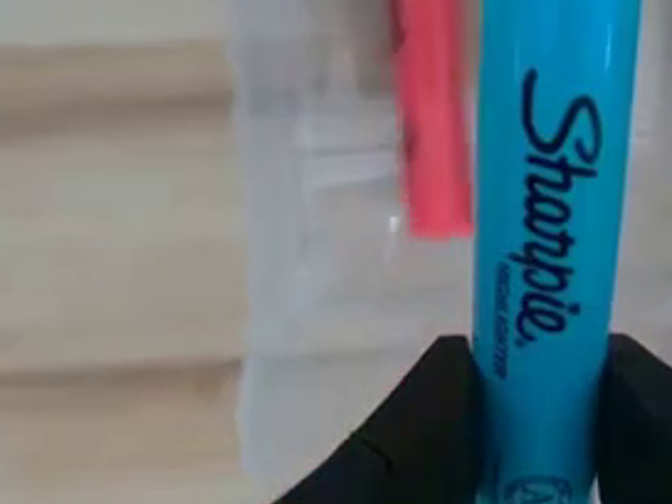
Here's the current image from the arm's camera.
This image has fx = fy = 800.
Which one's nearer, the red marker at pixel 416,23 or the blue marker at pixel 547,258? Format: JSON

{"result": "blue marker"}

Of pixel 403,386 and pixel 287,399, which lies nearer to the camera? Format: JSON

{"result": "pixel 403,386"}

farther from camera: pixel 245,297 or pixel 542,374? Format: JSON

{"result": "pixel 245,297"}

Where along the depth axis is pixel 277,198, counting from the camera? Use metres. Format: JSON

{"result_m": 0.222}

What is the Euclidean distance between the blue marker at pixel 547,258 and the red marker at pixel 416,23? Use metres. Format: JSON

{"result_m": 0.120}

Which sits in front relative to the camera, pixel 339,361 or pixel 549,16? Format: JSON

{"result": "pixel 549,16"}

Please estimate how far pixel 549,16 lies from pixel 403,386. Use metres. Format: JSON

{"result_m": 0.042}

